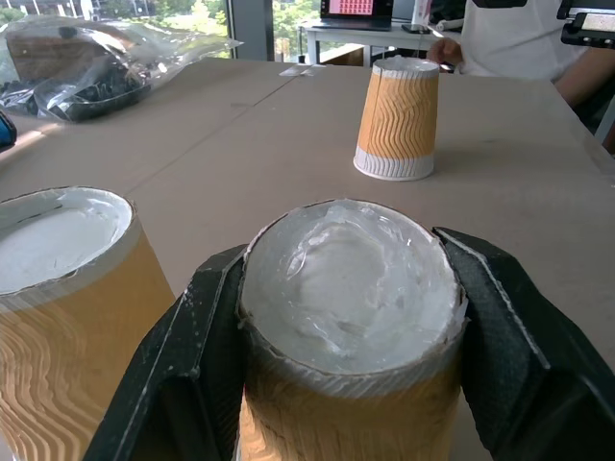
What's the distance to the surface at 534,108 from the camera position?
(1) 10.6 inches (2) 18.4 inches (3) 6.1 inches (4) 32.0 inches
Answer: 2
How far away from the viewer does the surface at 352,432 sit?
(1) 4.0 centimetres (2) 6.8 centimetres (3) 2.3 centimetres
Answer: 2
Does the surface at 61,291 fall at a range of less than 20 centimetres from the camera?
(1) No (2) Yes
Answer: 2
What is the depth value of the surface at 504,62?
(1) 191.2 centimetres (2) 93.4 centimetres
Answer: 2
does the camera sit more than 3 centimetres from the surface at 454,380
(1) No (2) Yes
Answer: 2
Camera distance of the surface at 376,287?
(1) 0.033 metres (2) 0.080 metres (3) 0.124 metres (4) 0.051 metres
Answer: 2
